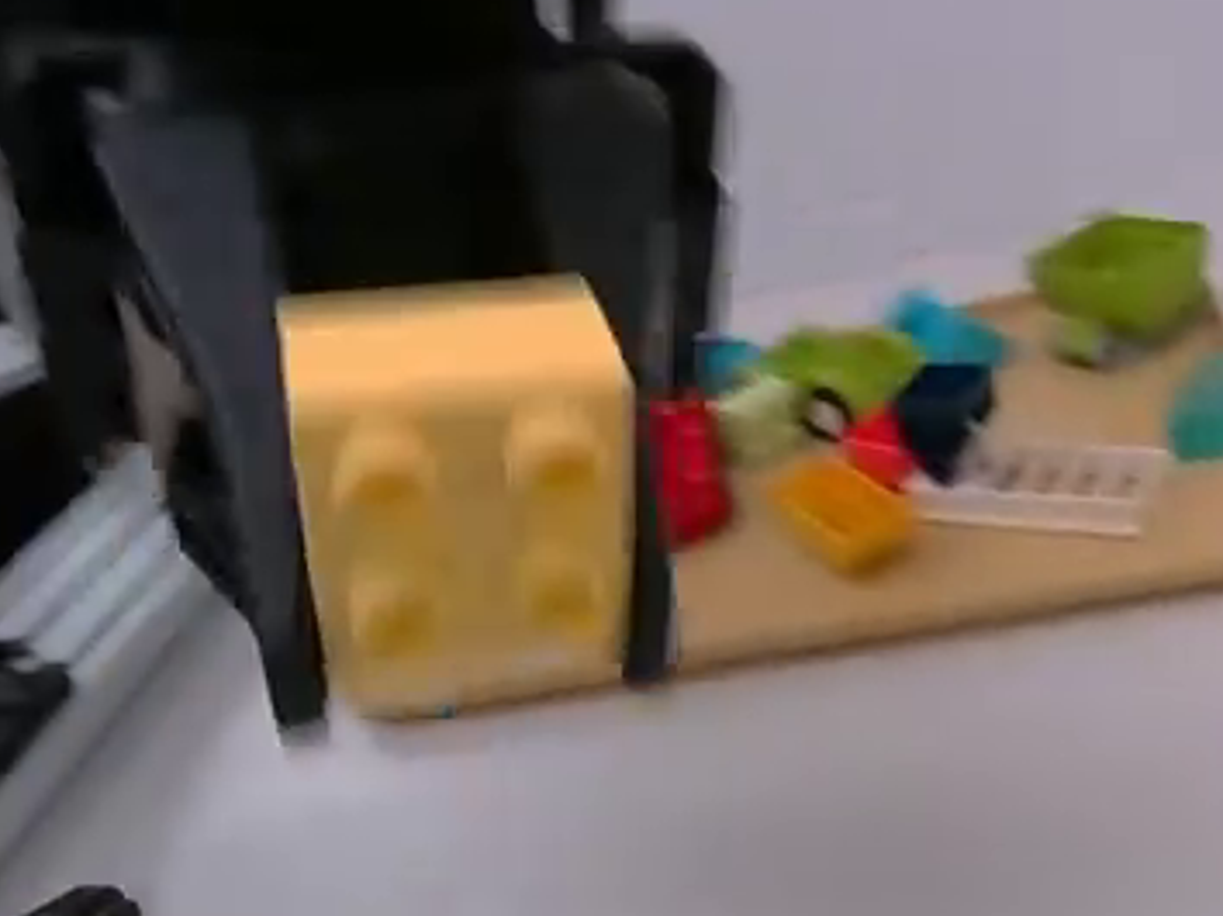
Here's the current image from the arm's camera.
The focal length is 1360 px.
Any idea how wide the pale yellow block at (461, 416) is in millimeters? Digits only. 31
Depth to the pale yellow block at (461, 416), please. In millimeters, please. Digits only. 129
